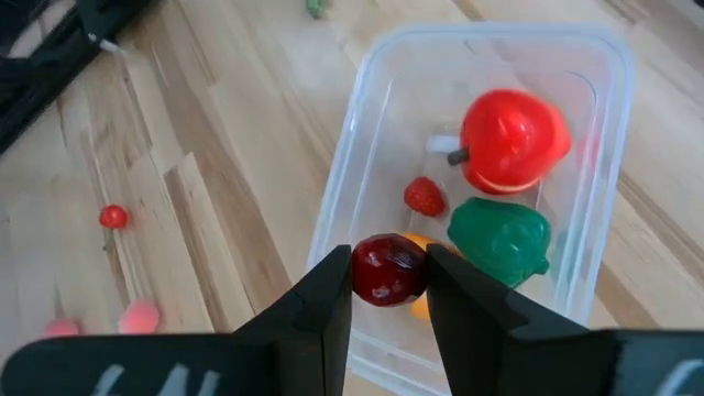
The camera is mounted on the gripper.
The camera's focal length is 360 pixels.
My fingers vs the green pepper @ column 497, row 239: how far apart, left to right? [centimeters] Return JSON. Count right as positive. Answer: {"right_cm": 6.2}
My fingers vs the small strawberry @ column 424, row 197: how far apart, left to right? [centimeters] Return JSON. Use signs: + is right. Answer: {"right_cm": 3.1}
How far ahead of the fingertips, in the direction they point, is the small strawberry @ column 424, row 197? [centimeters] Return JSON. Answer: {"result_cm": 12.3}
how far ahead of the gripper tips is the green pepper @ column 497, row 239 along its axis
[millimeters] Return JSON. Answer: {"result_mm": 73}
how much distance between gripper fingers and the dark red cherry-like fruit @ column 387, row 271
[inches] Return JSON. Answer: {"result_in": 0.5}
